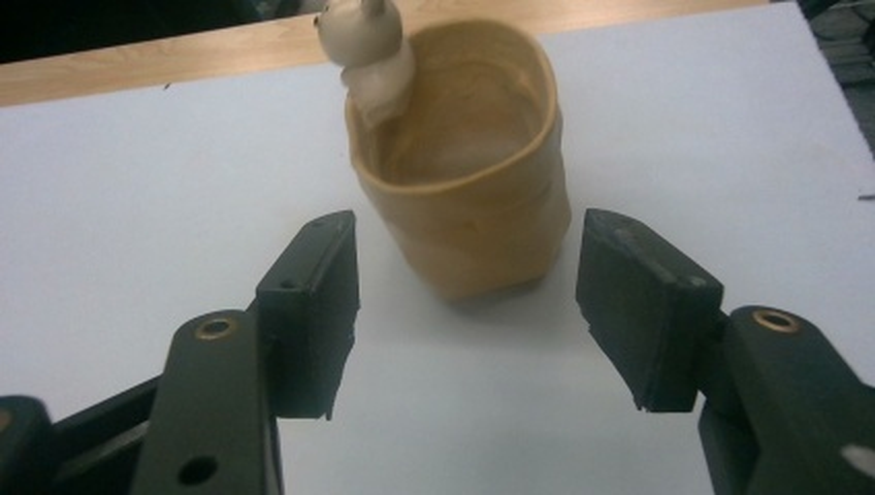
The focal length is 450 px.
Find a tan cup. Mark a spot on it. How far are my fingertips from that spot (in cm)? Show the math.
Where the fingertips would meet: pixel (471, 281), depth: about 11.2 cm
Tan cup: pixel (494, 83), depth: about 17.2 cm
Forward = object depth - fingertip depth = 17.2 - 11.2 = 6.0 cm
Right of the fingertips: about 1.4 cm
Down from the fingertips: about -7.2 cm
Straight-line distance = sqrt(forward^2 + right^2 + down^2) = sqrt(6.0^2 + 1.4^2 + (-7.2)^2) = 9.5 cm
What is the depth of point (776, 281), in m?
0.16
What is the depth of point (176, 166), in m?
0.28
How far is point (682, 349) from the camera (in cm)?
7.8
